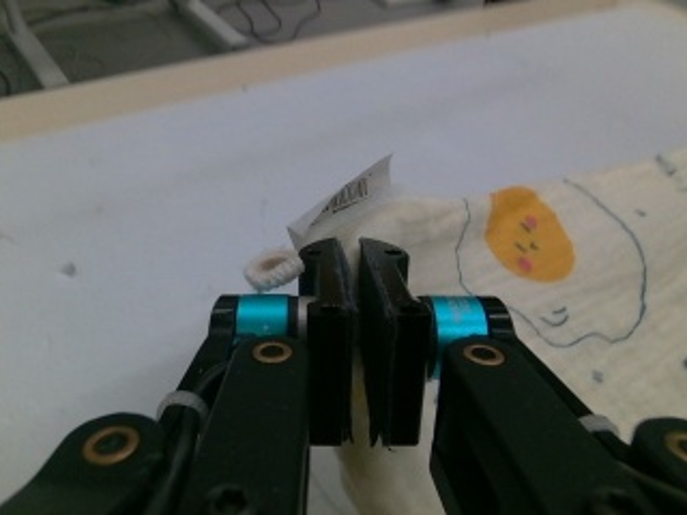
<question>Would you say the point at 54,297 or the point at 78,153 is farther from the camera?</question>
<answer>The point at 78,153.</answer>
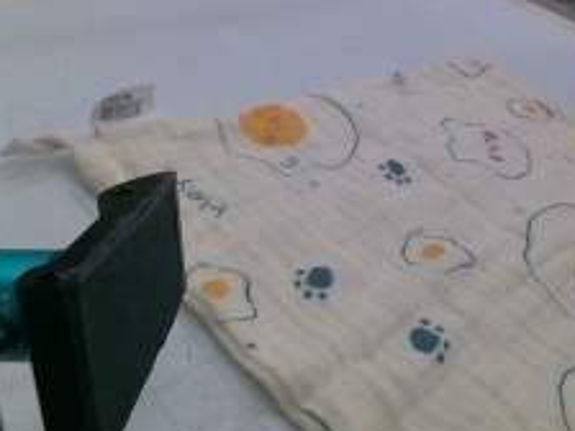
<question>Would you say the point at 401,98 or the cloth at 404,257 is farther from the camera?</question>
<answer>The point at 401,98.</answer>
